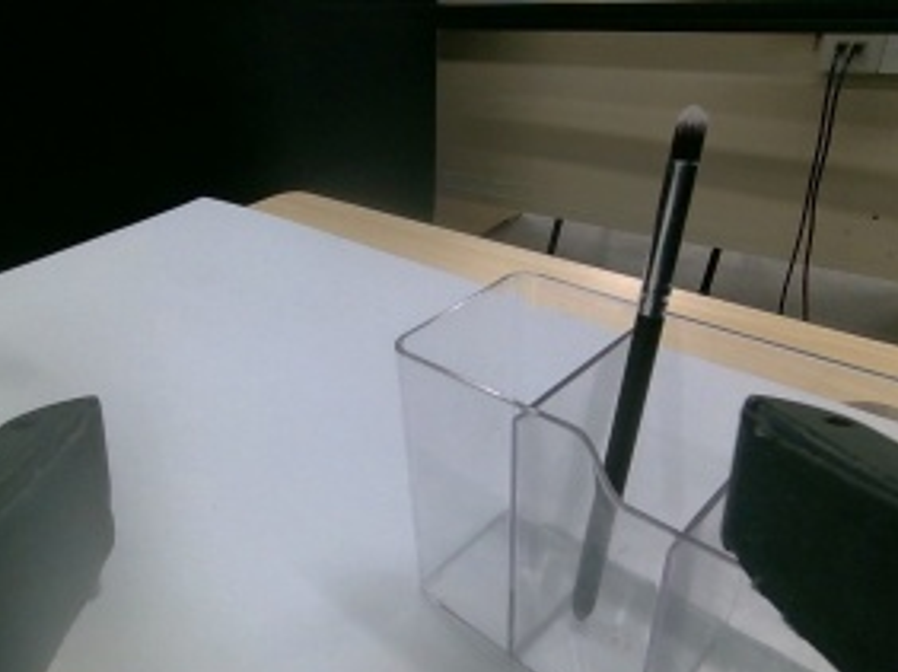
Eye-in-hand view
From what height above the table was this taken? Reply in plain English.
The camera is 19.5 centimeters above the table.
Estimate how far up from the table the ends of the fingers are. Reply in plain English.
The tool tip's height over the table is 12.6 centimeters.
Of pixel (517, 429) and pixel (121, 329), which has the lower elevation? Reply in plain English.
The one that's lower is pixel (121, 329).
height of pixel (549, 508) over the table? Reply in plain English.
Measured up from the table, pixel (549, 508) is at 7.3 centimeters.
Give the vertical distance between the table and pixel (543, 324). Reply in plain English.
Relative to the table, the height of pixel (543, 324) is 8.7 centimeters.
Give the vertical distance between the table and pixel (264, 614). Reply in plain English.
Relative to the table, the height of pixel (264, 614) is 0.0 centimeters.
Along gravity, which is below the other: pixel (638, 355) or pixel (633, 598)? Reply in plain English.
The one that's lower is pixel (633, 598).
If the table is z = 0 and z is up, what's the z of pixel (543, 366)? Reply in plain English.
Relative to the table, the height of pixel (543, 366) is 7.2 centimeters.
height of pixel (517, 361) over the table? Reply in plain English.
Measured up from the table, pixel (517, 361) is at 7.2 centimeters.
